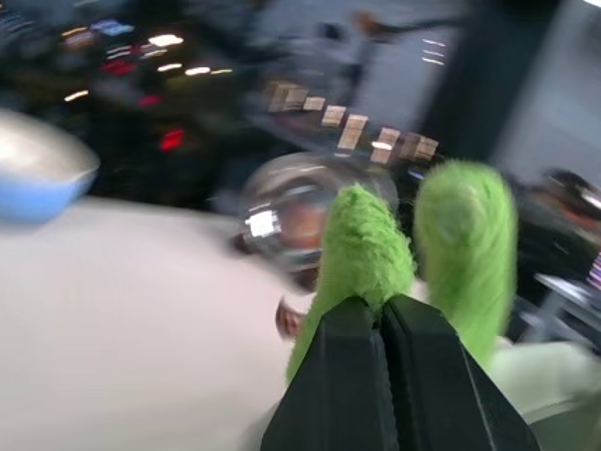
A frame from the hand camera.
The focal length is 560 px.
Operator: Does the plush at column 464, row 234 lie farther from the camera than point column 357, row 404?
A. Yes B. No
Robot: A.
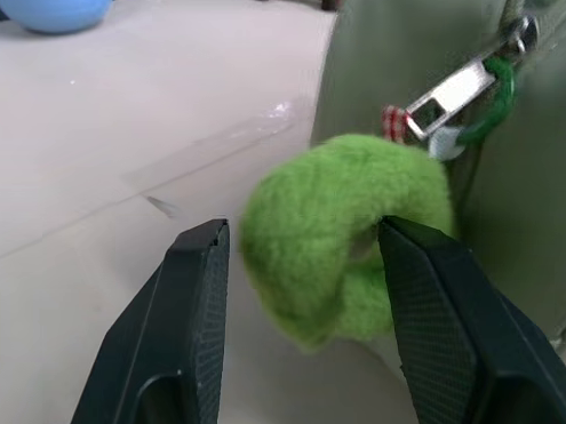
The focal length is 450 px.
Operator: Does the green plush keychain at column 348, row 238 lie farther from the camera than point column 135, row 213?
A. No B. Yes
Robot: A.
